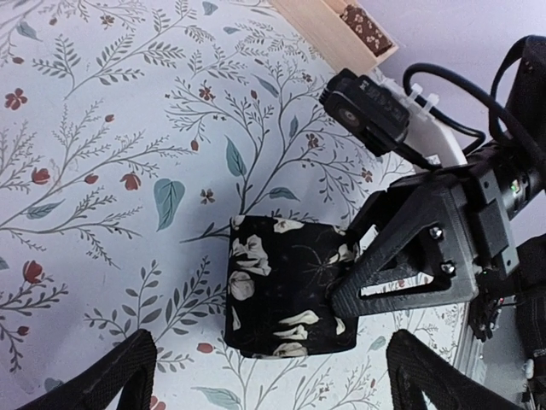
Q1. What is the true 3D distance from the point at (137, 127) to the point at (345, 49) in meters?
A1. 0.275

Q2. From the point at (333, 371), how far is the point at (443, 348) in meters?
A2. 0.189

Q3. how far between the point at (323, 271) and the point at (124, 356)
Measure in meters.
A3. 0.096

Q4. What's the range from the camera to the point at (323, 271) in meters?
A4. 0.136

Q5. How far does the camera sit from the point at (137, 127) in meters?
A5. 0.173

